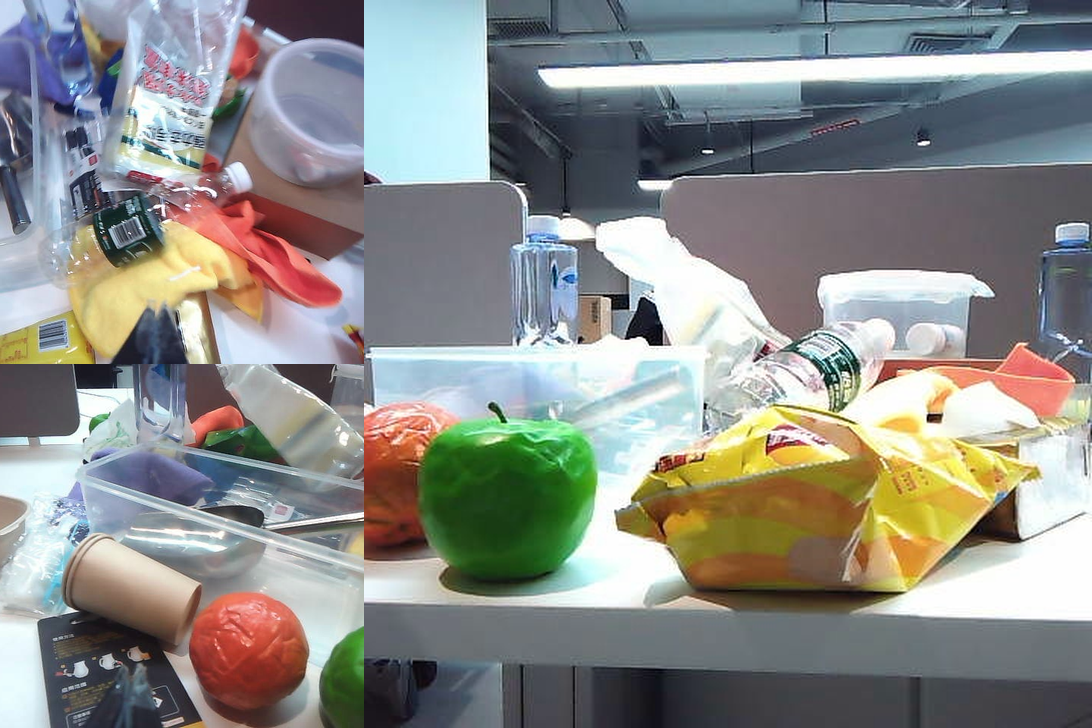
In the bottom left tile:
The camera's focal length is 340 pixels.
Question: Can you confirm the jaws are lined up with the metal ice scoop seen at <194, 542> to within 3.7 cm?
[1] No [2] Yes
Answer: 1

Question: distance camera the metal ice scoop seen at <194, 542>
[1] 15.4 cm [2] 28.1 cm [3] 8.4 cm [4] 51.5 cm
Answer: 2

